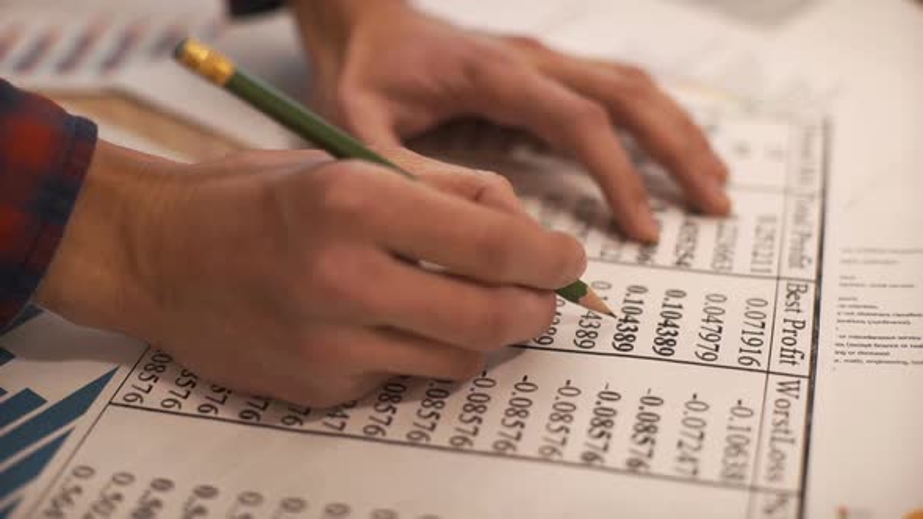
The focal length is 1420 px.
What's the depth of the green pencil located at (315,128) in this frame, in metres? 0.447 metres.
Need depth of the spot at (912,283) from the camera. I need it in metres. The camera is 0.505 metres from the spot at (912,283).
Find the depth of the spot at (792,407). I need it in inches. 17.7 inches, roughly.
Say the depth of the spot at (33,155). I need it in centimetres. Close to 45.4 centimetres.
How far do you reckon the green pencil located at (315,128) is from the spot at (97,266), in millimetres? Roughly 87 millimetres in a straight line.
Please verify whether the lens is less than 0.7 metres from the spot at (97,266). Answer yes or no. yes
